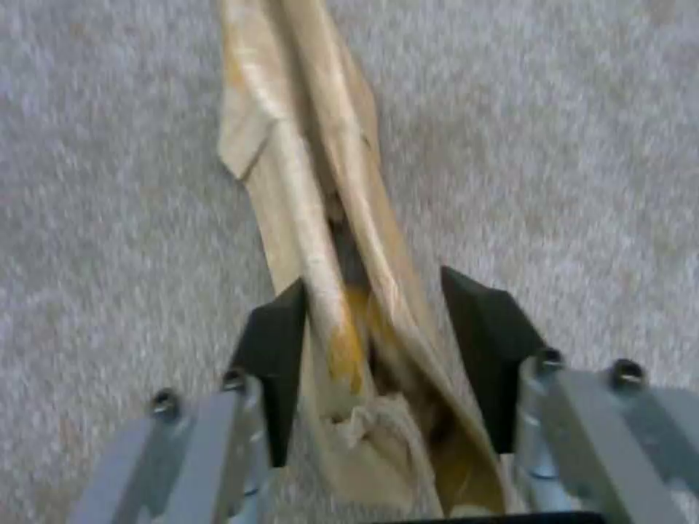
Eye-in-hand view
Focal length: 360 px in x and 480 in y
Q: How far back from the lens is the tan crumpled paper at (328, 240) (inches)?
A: 5
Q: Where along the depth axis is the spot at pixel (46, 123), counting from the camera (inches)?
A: 6
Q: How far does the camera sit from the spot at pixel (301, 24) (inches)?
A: 6
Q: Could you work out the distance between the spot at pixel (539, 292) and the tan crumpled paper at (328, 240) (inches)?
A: 5
